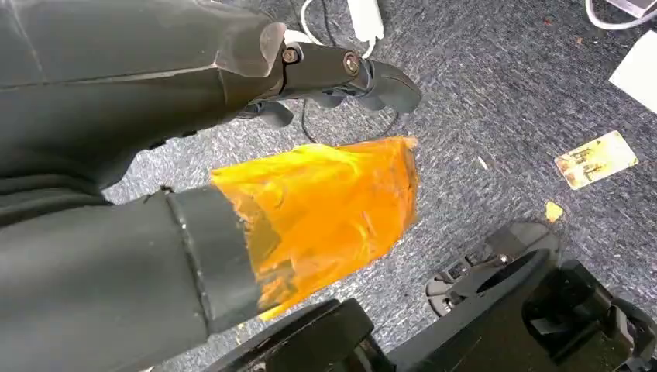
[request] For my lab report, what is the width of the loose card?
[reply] approximately 55 mm
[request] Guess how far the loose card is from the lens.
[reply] approximately 486 mm
